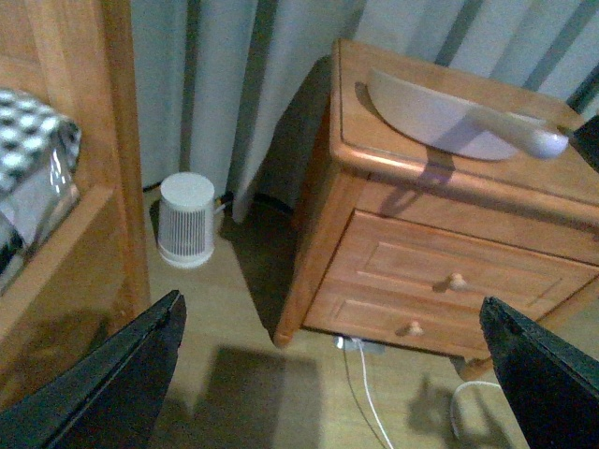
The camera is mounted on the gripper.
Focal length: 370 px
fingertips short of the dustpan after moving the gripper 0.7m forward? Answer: no
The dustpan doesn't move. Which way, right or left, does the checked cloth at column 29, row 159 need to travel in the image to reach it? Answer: right
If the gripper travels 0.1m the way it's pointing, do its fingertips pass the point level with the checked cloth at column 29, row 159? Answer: no
